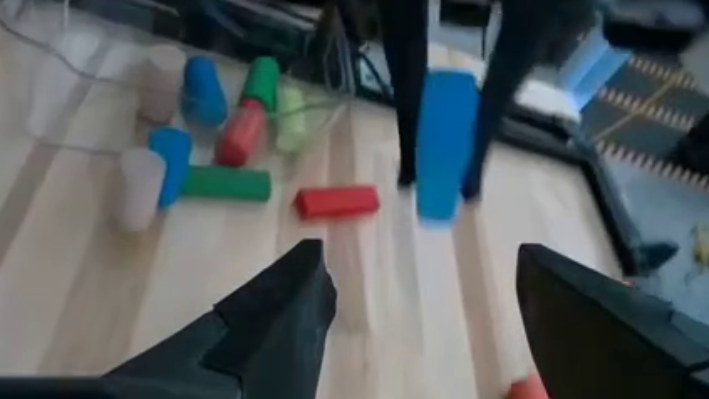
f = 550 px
1. If the gripper slid straight sideways into the red bar at (336, 202), which side of the red bar at (336, 202), as the camera sees it, would take the hit, left or right?
right
2. If the gripper moved sideways into the blue block at (168, 141), which side of the gripper, right or left, would trail behind the contact, as the camera sees it?
right
3. After spinning the image a full circle, would the tan cylinder at (141, 161) lie right or left of centre?
left
4. Scanning the image right to left, which of the blue block at (168, 141) or the red bar at (336, 202) would the arm reach last?
the blue block
5. If a waterline drawn on the image rose steadily from its bottom edge, which of the red bar at (336, 202) or the blue block at (168, 141) would it reach first?
the red bar
